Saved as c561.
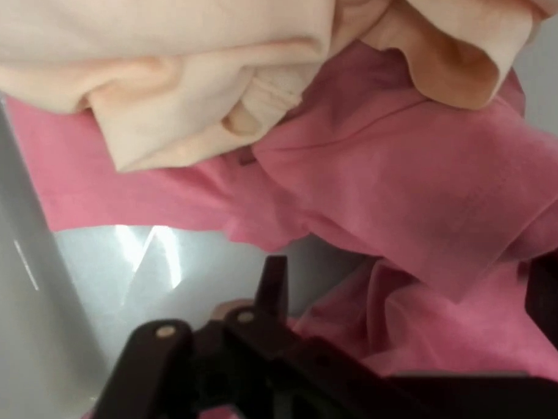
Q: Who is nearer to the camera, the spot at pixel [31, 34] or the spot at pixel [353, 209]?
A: the spot at pixel [31, 34]
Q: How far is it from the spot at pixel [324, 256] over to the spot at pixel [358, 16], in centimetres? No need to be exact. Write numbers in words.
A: thirteen centimetres
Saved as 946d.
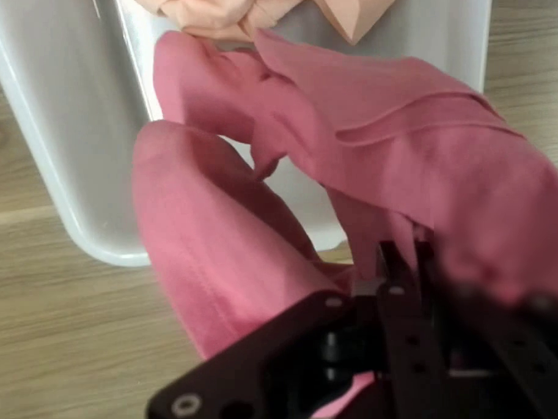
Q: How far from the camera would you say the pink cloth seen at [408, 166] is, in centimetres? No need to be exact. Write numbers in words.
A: fifteen centimetres
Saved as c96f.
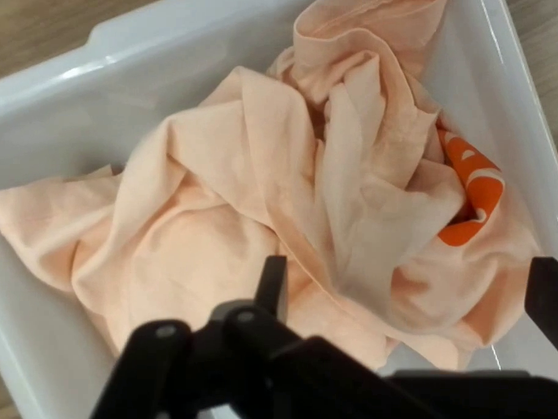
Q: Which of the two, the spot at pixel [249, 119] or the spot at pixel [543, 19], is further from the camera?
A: the spot at pixel [543, 19]
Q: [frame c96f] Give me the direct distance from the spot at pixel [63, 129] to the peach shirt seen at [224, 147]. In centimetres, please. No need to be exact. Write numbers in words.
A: eight centimetres
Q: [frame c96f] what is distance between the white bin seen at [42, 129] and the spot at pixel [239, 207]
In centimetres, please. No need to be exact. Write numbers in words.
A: ten centimetres
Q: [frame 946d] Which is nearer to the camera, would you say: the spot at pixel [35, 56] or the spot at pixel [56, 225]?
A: the spot at pixel [35, 56]
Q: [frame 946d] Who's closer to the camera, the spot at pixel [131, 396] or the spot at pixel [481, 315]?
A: the spot at pixel [481, 315]
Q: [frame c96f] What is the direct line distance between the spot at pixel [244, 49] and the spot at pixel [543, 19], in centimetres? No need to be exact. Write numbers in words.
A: twenty-one centimetres
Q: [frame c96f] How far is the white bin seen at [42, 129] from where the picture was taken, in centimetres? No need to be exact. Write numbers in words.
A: twenty-three centimetres
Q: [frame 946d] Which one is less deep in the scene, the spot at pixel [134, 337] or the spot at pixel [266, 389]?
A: the spot at pixel [266, 389]
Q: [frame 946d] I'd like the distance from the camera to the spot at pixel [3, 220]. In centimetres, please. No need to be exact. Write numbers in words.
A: forty-two centimetres
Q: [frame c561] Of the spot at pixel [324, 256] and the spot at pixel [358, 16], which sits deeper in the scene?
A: the spot at pixel [324, 256]
